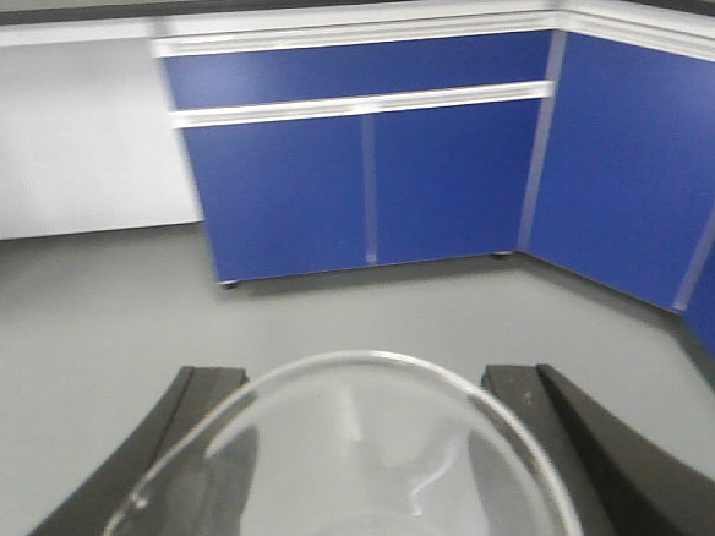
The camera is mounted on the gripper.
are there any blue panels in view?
yes, there are blue panels
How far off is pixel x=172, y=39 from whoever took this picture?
3.7 feet
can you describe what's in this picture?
a clear, rounded see-through object sits between two dark gripper fingers, with a plain grey floor and blue and white panels with silver trim behind it.
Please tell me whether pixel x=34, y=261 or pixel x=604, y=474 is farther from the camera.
pixel x=34, y=261
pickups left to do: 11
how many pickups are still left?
there are 11 pickups left.
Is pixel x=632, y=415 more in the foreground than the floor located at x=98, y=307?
yes
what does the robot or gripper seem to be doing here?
it seems to be holding or picking up a clear rounded object, though it's not clear what for.
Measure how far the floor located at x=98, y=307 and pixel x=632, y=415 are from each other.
4.2 feet
